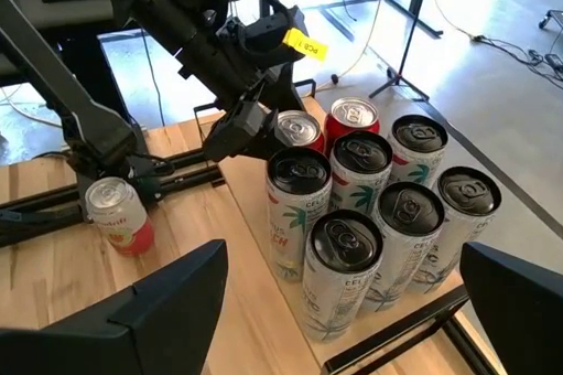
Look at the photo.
Question: Putting the red can at (353, 116) and the silver can at (468, 191) in a lunchbox without changing their sideways order in the image, on which side does the silver can at (468, 191) end up: right or left?
Answer: right

Question: After swapping the positions of the silver can at (468, 191) and the red can at (353, 116) in an editor, which side of the silver can at (468, 191) is the red can at (353, 116) on, right or left?
Answer: right

Question: Using the usual image convention with the origin at the top-left corner, which has a smaller row index: the silver can at (468, 191) or the red can at (353, 116)?
Answer: the red can

Question: A horizontal line sweeps up the photo from the bottom edge. Which of the red can at (353, 116) or the silver can at (468, 191) does it touch first?
Answer: the silver can

